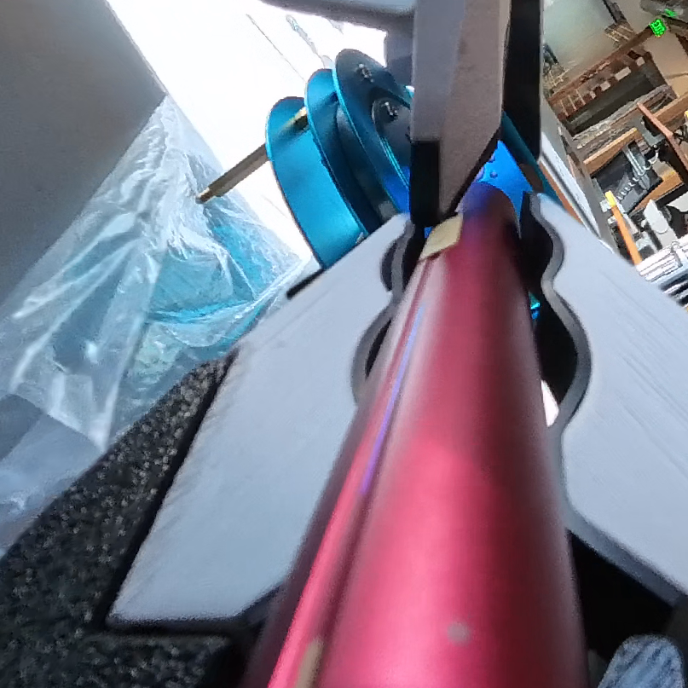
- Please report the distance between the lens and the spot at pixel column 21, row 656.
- Approximately 6.9 cm.
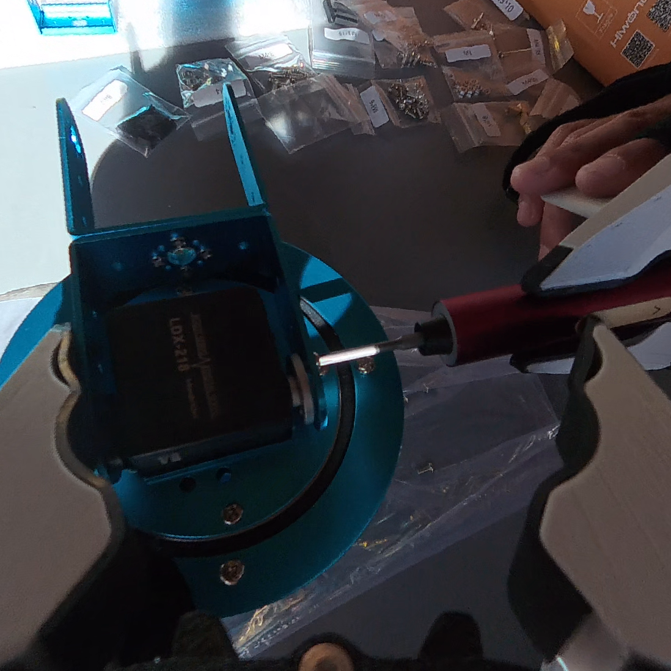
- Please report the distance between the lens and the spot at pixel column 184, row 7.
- Approximately 32.5 cm.
